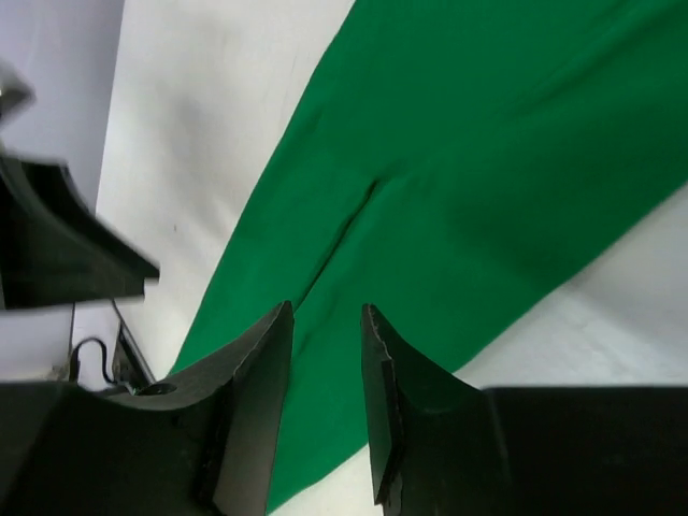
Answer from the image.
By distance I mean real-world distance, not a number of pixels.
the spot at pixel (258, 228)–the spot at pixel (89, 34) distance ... 43.7 centimeters.
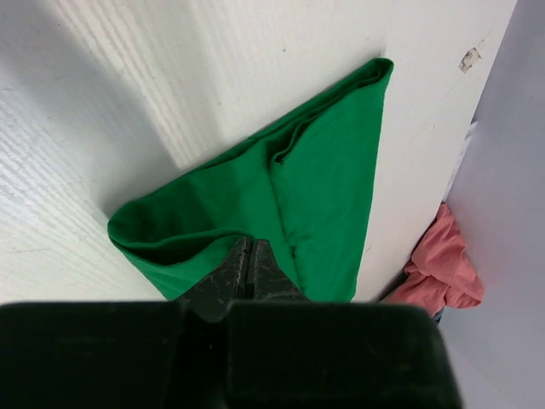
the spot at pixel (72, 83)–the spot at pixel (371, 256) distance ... 46.9 centimeters.
